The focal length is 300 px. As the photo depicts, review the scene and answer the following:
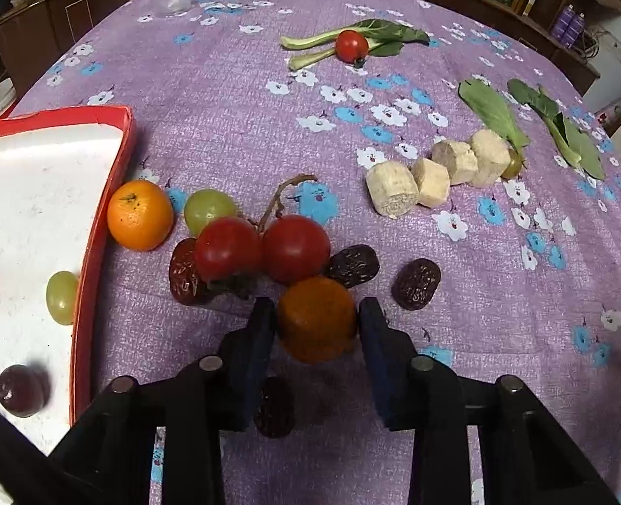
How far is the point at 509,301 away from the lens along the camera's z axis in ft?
0.517

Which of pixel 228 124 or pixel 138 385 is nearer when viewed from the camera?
pixel 138 385

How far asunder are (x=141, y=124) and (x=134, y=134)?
0.035 metres

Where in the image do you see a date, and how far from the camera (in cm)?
(275, 407), 11.3 cm

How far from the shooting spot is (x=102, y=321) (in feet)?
0.408

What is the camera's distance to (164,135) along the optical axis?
0.177 metres

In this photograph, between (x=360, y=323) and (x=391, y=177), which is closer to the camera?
(x=360, y=323)

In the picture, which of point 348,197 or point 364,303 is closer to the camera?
point 364,303

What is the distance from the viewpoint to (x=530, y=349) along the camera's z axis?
0.475 ft

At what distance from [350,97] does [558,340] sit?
242 mm

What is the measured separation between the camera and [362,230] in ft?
0.544

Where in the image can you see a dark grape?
[19,390]

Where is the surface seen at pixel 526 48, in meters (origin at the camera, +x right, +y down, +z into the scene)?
(0.459, -0.418, 0.405)

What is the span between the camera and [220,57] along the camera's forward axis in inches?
8.89

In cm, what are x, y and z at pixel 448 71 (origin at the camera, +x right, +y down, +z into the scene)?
(15.6, -20.1, 27.1)

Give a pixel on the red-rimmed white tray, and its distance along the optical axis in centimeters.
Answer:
[103,202], 12.1 centimeters

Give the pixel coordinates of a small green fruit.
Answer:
(513, 163)

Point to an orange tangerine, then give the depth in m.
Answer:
[316, 325], 0.111 m

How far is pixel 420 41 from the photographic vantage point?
0.301 metres

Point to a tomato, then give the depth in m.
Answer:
(351,45), 0.227 m

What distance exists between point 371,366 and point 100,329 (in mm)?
128

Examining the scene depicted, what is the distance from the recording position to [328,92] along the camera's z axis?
21.5cm

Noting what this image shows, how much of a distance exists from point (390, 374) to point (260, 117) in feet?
0.582
